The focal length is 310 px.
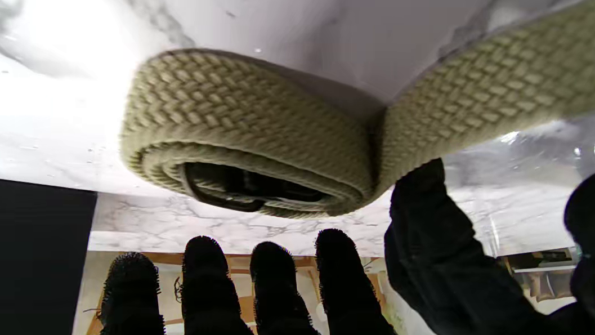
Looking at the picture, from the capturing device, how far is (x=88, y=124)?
137 mm

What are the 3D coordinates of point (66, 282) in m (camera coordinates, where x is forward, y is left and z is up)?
(0.193, 0.149, -0.074)

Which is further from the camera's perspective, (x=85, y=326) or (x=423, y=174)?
(x=85, y=326)

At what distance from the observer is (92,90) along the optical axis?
0.382 feet

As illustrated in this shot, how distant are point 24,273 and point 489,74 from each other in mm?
258

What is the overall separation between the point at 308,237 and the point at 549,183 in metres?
0.28

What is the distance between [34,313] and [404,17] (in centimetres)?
24.8

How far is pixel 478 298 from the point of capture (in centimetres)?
13.5

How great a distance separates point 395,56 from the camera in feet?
0.35

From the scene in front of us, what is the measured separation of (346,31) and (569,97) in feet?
0.21

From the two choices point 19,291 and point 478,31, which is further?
point 19,291

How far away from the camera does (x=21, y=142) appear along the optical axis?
149 mm

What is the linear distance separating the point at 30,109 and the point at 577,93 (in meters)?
0.19

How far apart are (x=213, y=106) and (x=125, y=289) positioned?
0.206 ft

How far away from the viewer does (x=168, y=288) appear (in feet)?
1.99

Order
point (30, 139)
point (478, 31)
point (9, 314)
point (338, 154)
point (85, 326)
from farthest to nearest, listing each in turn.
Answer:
point (85, 326)
point (9, 314)
point (30, 139)
point (338, 154)
point (478, 31)

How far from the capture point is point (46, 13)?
8.5 cm

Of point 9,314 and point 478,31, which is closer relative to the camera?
point 478,31

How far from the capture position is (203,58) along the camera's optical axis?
9.6 cm

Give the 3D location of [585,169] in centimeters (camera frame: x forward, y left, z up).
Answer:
(21.6, -20.3, -0.1)

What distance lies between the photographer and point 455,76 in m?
0.10

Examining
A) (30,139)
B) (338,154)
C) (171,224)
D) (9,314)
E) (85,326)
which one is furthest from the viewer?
(85,326)

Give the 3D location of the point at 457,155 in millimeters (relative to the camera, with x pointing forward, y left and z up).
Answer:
(186, -97, 7)
